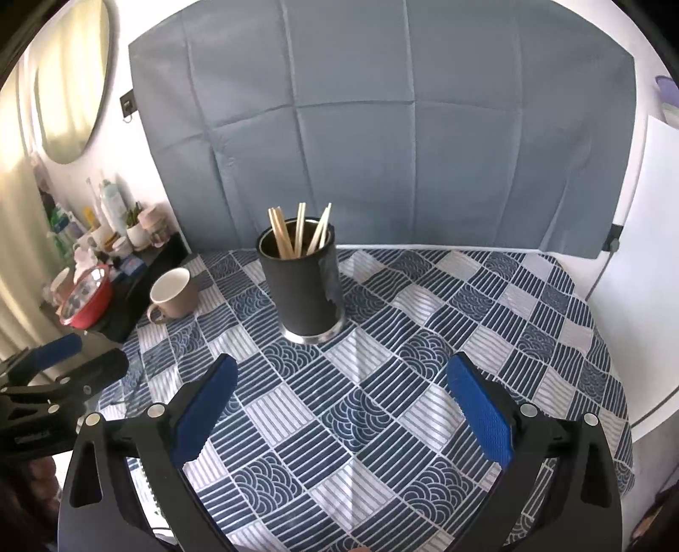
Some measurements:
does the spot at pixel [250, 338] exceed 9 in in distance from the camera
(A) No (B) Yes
B

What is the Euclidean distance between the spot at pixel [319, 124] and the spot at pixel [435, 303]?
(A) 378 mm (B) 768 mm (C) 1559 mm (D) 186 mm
A

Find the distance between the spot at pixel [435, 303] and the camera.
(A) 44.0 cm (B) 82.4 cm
A

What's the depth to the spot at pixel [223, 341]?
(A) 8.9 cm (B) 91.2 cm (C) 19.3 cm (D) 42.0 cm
D

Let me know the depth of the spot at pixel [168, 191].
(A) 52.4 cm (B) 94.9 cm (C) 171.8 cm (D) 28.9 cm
A

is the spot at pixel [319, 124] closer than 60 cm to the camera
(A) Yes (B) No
A

